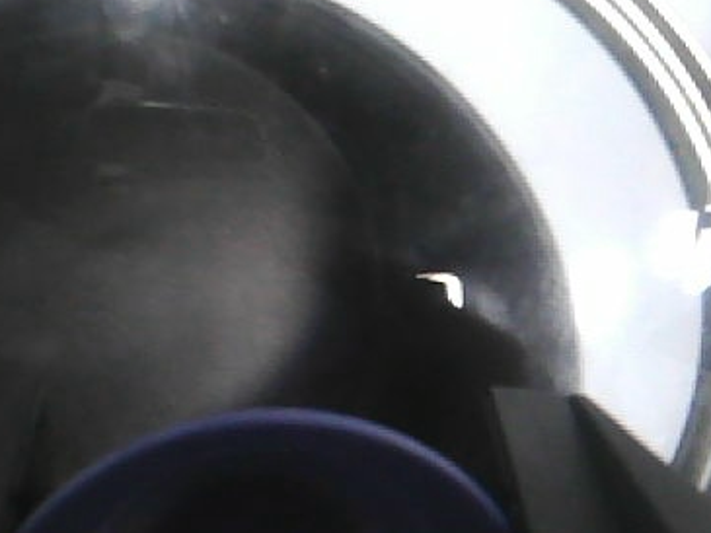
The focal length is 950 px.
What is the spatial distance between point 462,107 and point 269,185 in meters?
0.06

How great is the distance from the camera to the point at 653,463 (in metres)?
0.10

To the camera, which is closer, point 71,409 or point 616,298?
point 71,409

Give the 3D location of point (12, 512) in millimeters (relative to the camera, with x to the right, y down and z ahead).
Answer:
(-32, 23, 89)

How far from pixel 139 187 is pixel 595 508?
16.0cm

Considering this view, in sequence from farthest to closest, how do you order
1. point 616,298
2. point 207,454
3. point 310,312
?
point 616,298 > point 310,312 > point 207,454

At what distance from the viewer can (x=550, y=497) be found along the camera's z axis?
97 mm

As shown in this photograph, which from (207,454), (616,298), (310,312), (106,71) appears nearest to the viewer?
(207,454)

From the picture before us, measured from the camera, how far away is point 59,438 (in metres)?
0.23

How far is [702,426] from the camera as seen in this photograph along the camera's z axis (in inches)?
10.06

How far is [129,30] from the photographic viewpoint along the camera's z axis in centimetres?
22.3

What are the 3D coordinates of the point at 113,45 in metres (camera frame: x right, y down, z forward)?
(-0.058, -0.053, 0.223)

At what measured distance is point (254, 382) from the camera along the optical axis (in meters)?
0.24

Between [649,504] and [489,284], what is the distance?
17.1 cm

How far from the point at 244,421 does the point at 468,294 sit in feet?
0.53

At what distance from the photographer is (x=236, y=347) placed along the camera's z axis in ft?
0.79

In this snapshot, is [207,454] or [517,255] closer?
[207,454]

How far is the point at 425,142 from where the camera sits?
0.825ft

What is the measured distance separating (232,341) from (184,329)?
0.042 feet

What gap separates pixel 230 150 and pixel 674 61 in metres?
0.11

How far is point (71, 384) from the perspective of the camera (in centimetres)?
23.2

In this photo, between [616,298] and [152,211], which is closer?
[152,211]

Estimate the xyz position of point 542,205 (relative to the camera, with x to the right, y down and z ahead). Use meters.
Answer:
(0.051, -0.017, 0.272)
